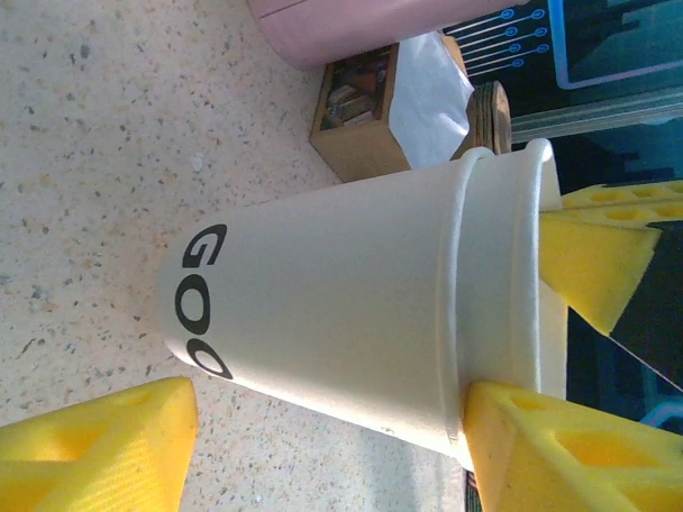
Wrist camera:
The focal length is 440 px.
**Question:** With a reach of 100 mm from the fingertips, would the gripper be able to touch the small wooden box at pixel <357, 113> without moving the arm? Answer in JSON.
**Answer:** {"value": false}

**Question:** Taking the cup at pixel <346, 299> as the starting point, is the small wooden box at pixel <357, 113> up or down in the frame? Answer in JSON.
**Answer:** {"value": "up"}

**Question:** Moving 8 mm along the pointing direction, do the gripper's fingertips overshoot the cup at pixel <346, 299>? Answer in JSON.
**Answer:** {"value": false}

